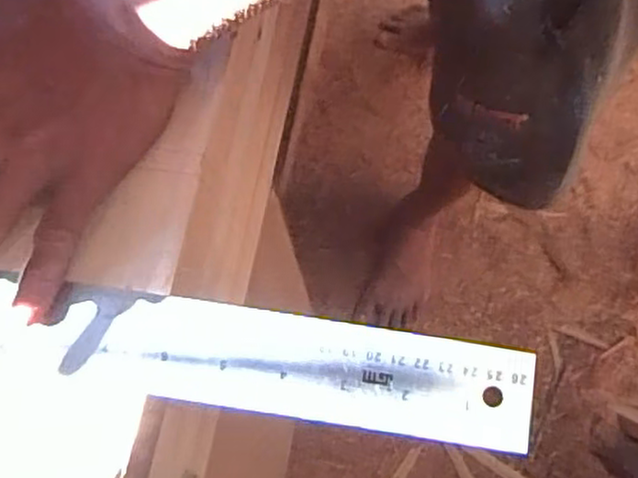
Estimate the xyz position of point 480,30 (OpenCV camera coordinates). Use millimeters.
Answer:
(128, -164, 548)

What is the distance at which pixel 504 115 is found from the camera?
23.79 inches

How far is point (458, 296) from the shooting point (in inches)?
44.02

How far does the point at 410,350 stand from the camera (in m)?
0.283

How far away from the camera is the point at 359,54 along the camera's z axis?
1262mm

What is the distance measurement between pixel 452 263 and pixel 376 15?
1.642ft

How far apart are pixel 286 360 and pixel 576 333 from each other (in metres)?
0.906

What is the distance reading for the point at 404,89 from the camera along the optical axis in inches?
48.31

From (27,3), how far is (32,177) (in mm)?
71

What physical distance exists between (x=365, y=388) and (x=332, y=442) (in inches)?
30.98

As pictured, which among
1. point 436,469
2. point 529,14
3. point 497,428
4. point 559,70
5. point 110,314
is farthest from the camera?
point 436,469

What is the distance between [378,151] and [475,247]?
238 millimetres

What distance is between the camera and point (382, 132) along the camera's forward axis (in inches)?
48.23

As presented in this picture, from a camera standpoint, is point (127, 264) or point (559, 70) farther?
point (559, 70)

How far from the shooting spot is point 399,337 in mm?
286

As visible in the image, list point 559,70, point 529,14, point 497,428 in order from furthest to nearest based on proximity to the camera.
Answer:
point 559,70 → point 529,14 → point 497,428

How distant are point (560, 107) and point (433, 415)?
0.387 metres

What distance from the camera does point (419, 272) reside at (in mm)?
1126

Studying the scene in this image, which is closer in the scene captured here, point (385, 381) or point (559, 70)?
point (385, 381)

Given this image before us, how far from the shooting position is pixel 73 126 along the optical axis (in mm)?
297

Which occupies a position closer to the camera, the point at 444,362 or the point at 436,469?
the point at 444,362

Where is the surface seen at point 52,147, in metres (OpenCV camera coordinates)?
(-0.109, -0.037, 0.296)

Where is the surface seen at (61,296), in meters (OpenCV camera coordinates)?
(-0.109, 0.025, 0.302)
